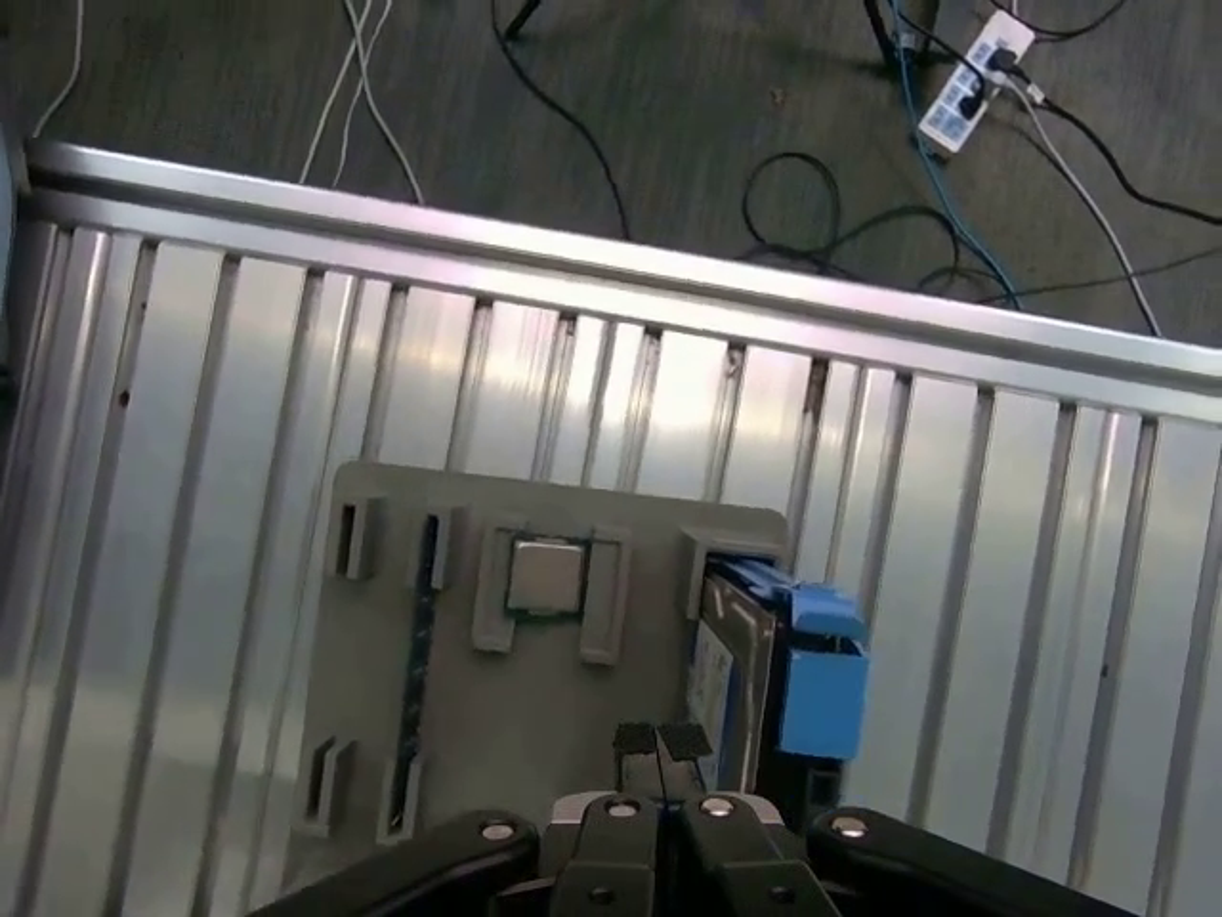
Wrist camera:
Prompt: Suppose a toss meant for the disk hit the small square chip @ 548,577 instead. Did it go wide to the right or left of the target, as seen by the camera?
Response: left

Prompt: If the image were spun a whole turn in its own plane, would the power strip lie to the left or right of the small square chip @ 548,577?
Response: right

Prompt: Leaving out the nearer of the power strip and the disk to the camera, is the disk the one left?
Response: no

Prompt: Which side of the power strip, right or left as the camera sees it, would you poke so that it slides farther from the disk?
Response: left

